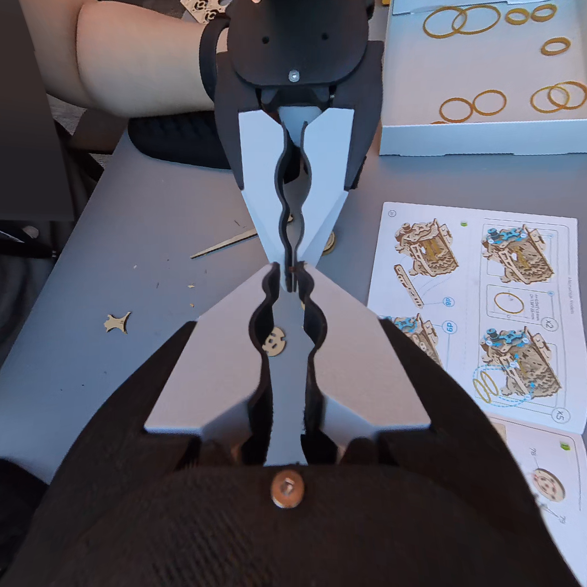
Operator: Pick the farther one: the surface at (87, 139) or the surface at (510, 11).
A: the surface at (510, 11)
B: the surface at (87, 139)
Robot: B
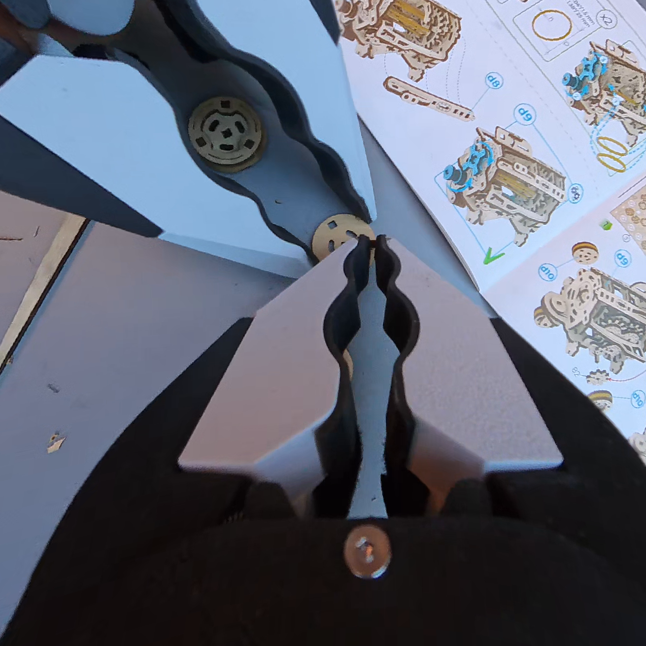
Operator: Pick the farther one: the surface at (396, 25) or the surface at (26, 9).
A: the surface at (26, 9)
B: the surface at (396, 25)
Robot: B
